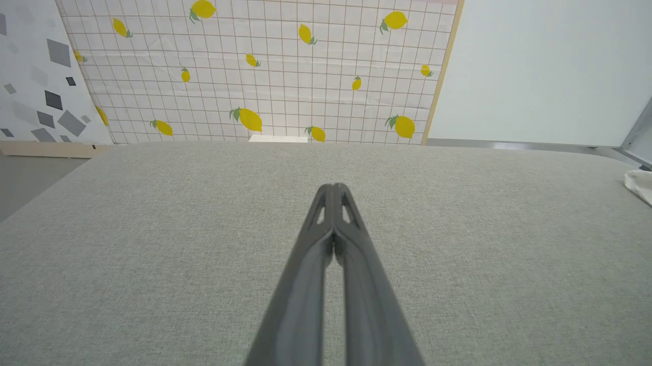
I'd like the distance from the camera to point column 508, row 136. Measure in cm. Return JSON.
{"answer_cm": 118.6}
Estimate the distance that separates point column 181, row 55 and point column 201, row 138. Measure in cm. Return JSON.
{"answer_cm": 31.0}
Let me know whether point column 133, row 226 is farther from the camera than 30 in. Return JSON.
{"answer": false}
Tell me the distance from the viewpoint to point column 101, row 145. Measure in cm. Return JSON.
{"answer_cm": 101.0}
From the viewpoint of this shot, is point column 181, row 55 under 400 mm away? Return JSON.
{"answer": false}
